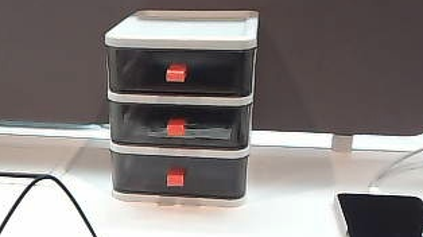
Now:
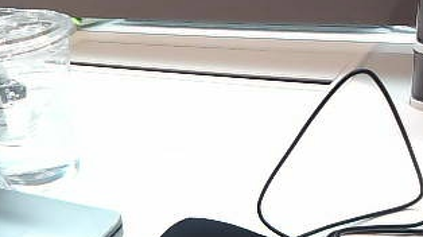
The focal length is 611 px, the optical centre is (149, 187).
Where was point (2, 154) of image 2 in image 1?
out of view
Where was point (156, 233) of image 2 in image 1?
out of view
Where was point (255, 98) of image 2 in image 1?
out of view
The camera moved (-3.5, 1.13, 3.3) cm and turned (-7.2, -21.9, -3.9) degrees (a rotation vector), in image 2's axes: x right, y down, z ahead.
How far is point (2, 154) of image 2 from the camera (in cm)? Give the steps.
In image 1: out of view, so can't triangulate
Depth by eye: about 47.5 cm
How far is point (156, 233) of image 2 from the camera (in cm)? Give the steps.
In image 1: out of view, so can't triangulate
Depth by eye: about 41.4 cm
